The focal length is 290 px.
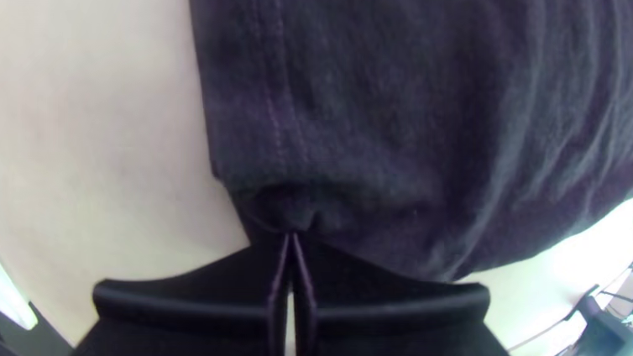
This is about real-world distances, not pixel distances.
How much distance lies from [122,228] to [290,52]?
107 mm

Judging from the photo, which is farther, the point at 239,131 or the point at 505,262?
the point at 505,262

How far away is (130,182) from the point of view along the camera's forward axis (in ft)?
0.330

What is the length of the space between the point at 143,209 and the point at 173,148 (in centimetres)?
3.4

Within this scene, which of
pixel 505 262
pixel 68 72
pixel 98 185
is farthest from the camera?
pixel 505 262

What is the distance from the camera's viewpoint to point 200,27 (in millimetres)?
76

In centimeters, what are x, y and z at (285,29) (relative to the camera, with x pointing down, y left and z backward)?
(-4.6, 0.9, -8.1)

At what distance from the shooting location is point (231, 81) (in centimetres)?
8.6

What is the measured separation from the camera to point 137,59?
79 millimetres

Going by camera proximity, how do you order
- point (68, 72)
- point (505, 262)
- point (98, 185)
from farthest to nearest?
point (505, 262)
point (98, 185)
point (68, 72)

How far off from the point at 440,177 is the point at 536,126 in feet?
0.182

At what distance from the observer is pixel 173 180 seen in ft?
0.334

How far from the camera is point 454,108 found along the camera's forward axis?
3.90 inches

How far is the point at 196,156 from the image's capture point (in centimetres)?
9.8

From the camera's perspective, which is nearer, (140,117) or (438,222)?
(140,117)

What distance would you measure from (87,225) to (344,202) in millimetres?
124

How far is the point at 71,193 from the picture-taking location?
0.100 m

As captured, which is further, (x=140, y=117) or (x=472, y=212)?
(x=472, y=212)

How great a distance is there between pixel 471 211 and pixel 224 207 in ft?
0.344

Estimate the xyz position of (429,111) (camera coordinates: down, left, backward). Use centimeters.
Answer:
(-2.4, -4.2, -9.9)

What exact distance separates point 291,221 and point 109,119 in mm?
81

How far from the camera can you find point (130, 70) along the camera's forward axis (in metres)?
0.080

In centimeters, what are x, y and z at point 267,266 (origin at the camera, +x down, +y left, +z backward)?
(2.2, 1.2, -7.0)
